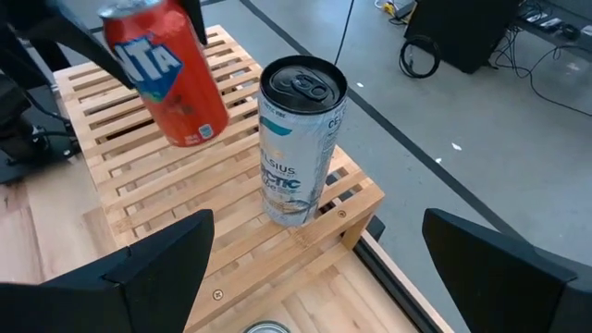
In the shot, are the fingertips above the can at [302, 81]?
No.

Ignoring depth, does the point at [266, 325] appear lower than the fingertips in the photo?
Yes.

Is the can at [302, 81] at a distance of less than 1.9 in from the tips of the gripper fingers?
No.

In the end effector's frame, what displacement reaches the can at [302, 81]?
Left by 0.2 in / up by 1.6 in / forward by 3.9 in.

